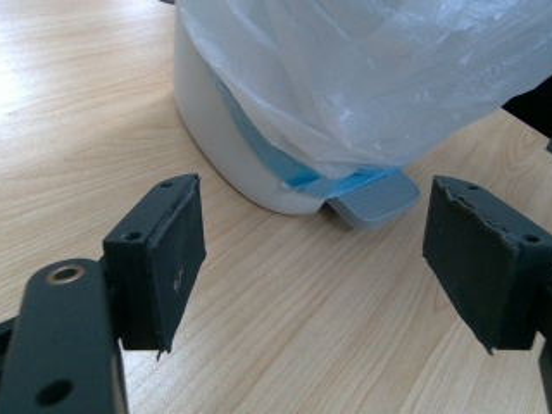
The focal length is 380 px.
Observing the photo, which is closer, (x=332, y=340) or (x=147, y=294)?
(x=147, y=294)

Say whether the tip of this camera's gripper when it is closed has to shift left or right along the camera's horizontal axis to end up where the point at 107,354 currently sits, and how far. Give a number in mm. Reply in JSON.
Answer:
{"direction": "left", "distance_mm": 39}

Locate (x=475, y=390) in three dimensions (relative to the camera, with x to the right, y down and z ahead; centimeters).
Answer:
(11.7, 10.8, 21.3)

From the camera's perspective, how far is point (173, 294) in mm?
86

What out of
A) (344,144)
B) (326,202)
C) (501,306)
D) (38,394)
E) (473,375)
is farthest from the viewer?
(326,202)

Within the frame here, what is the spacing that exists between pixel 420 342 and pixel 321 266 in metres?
0.075

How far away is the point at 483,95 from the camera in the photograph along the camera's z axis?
0.163m

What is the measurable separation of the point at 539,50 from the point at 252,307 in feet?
0.605

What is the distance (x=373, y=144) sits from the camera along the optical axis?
183mm

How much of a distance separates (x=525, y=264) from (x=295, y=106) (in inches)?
4.81

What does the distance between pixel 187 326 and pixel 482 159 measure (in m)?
0.340

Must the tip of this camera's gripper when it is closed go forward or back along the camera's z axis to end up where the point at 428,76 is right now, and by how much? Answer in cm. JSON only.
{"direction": "forward", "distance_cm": 3.7}

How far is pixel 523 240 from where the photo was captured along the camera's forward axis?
71 mm

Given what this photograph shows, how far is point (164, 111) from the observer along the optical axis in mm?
299

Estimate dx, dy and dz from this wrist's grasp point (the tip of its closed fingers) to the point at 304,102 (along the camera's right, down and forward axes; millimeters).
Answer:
(-2, -49, 56)

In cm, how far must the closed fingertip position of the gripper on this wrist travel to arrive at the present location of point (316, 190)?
12.3

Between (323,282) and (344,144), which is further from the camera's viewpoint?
(323,282)

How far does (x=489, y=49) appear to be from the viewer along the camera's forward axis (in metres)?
0.145

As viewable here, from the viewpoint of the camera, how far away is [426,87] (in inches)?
6.05

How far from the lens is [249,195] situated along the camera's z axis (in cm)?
25.7

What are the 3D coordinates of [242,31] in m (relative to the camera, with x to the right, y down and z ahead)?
(-0.014, -0.074, 0.159)

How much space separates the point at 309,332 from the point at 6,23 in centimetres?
34.6

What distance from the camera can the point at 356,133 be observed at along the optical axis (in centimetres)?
17.0

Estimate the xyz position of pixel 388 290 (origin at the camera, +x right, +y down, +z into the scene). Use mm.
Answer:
(74, 55, 243)

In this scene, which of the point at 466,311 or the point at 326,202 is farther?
the point at 326,202

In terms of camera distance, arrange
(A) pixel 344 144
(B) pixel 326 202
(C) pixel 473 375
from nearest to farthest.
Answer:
(A) pixel 344 144 < (C) pixel 473 375 < (B) pixel 326 202

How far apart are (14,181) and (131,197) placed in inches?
2.55
